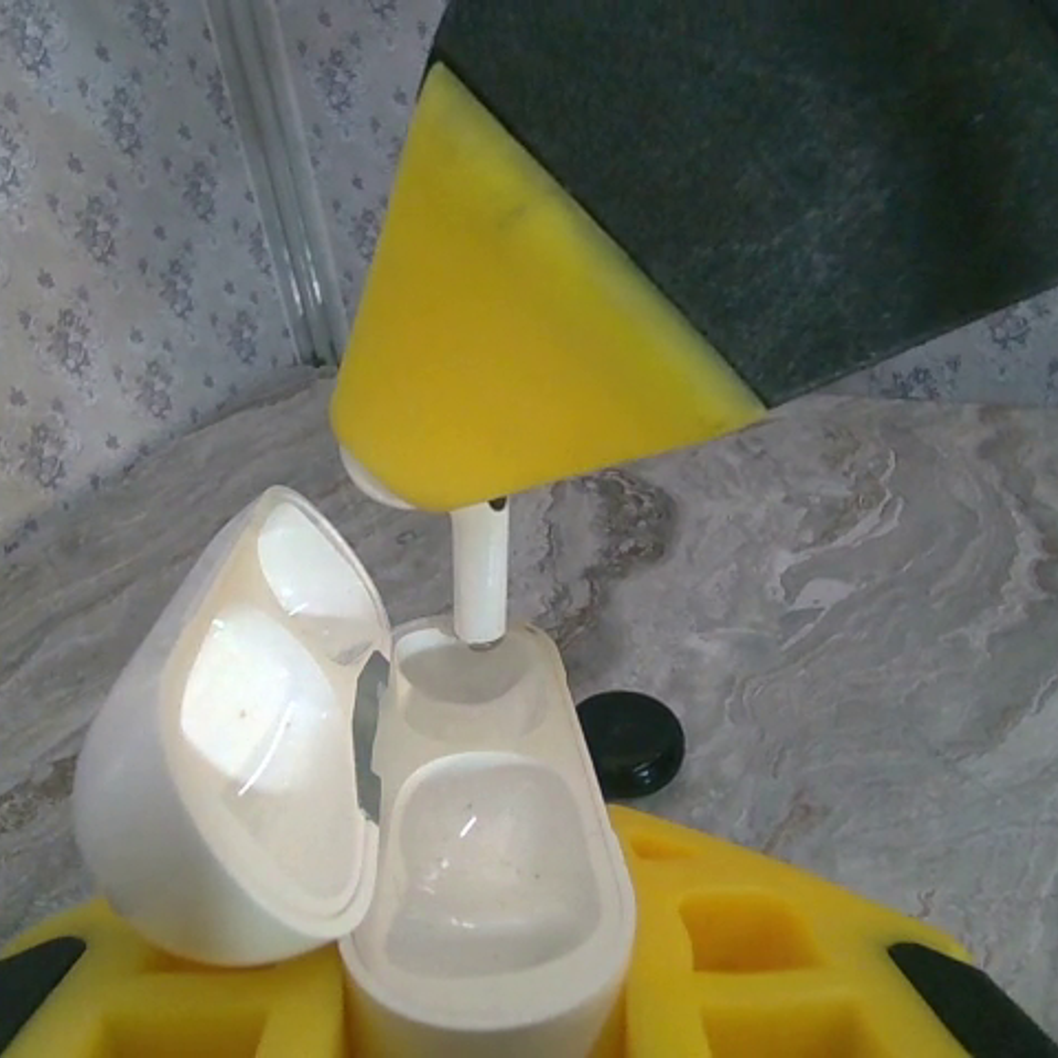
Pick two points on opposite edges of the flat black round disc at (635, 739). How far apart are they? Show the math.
Physical size ≈ 4.3 cm
Edge pixels: (620, 690), (652, 791)
Size in pixels = √((652 − 620)² + (791 − 690)²) = 106 px
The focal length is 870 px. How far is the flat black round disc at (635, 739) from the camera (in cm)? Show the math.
Depth = focal length × physical size ÷ size in pixels = 870 × 4.3 ÷ 106 = 35.3 cm
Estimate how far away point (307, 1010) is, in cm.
5.7
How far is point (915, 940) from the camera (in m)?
0.060
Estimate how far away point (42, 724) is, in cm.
42.2
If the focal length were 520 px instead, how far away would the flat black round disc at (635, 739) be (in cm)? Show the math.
Depth = focal length × physical size ÷ size in pixels = 520 × 4.3 ÷ 106 = 21.1 cm
